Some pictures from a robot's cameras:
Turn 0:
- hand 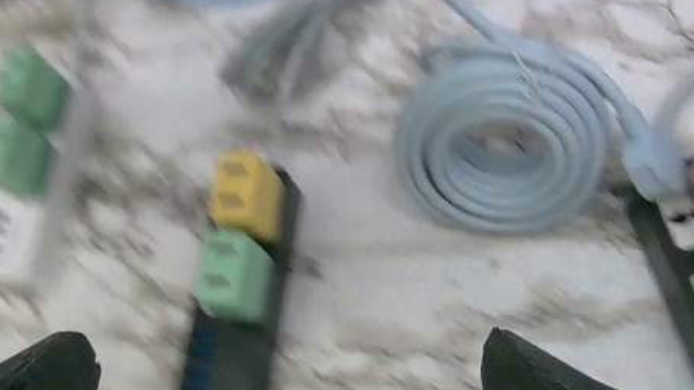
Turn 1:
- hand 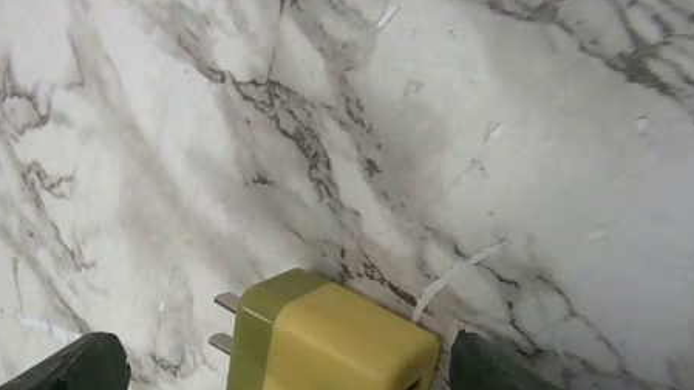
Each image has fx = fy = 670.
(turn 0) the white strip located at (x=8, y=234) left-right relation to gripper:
left
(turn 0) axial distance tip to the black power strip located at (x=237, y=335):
13.6 cm
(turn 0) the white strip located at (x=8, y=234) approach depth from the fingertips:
22.9 cm
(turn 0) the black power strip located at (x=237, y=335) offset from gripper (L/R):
left by 3.6 cm
